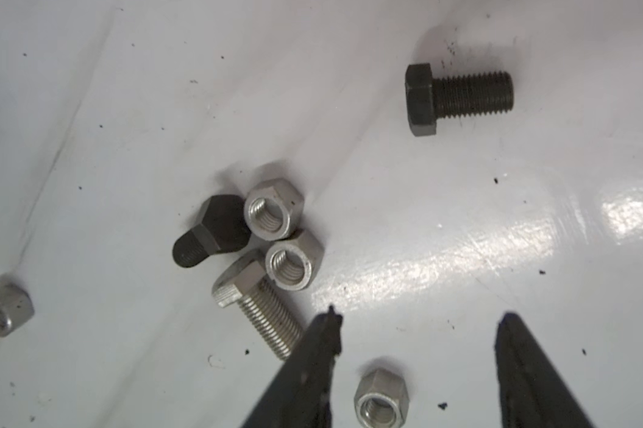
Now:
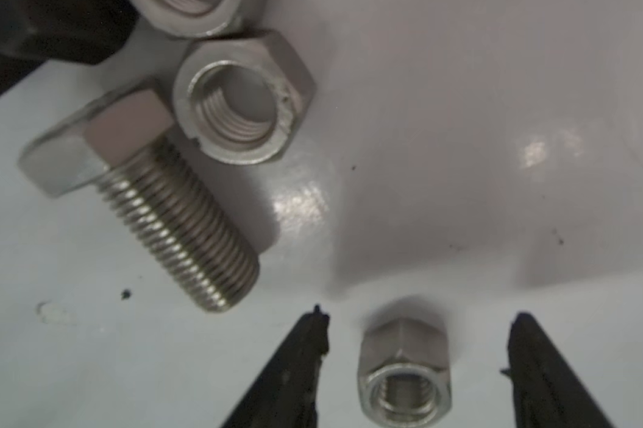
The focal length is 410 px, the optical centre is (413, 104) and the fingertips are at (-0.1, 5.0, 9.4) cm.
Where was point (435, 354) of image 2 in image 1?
[393, 390]
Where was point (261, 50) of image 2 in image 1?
[296, 245]
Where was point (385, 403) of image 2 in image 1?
[370, 417]
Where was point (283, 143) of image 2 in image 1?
[309, 280]
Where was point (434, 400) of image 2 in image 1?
[394, 418]
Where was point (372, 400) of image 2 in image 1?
[362, 414]
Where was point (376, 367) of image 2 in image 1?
[363, 394]
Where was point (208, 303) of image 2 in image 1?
[281, 355]
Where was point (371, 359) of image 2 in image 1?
[361, 391]
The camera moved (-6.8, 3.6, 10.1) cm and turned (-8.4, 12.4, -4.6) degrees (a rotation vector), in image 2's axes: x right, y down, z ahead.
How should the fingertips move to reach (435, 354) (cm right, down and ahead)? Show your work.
Same point in image 1: (393, 390)
Lens distortion: small
Without the rotation = (393, 390) rotated by (8.4, -12.4, 4.6) degrees = (287, 311)
Parallax in x = 287 - 435 = -148 px
Pixels from centre = 287 - 413 = -126 px
Depth = (focal length * move right - pixels from centre * move ahead) / parallax = (410 * (-6.8) - (-126) * 10.1) / (-148) = (-2788 - (-1272.6)) / (-148) = -1515.4 / (-148) = 10.2 cm
Right of the camera: about 0.6 cm
Down from the camera: about 5.8 cm
Offset = (right, down, depth) - fingertips = (0.6, 5.8, 10.2) - (-0.1, 5.0, 9.4) = (0.7, 0.8, 0.8) cm
Would the fingertips close on that exact spot? maybe
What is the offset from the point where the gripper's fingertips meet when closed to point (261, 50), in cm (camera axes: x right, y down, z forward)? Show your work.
Same point in image 1: (296, 245)
Lens distortion: small, but non-square pixels can throw off triangulation
Depth by eye: about 7.5 cm
Right of the camera = (x - centre x) * depth / focal length = (261 - 413) * 7.5 / 410 = -2.8 cm
Down from the camera = (y - centre y) * depth / focal length = (50 - 104) * 7.5 / 410 = -1.0 cm
Offset = (right, down, depth) - fingertips = (-2.8, -1.0, 7.5) - (-0.1, 5.0, 9.4) = (-2.7, -6.0, -1.9) cm
Would the fingertips close on that exact spot? no
